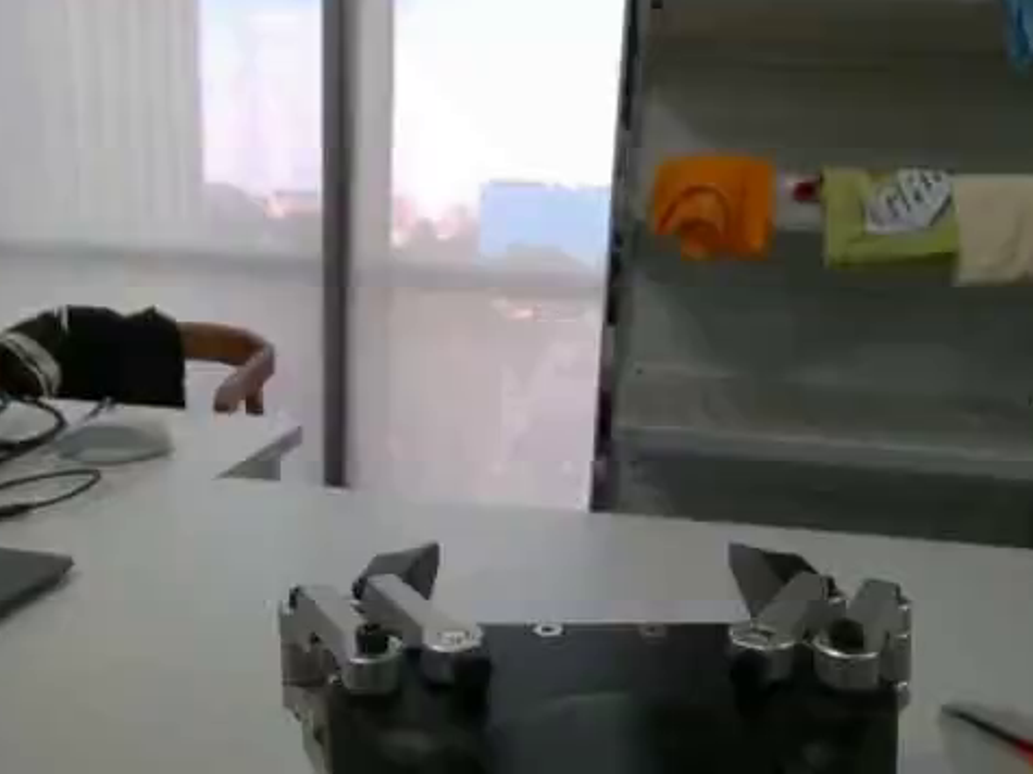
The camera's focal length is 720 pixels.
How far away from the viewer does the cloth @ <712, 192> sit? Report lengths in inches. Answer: 42.4
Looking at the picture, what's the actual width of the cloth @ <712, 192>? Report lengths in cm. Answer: 18.3
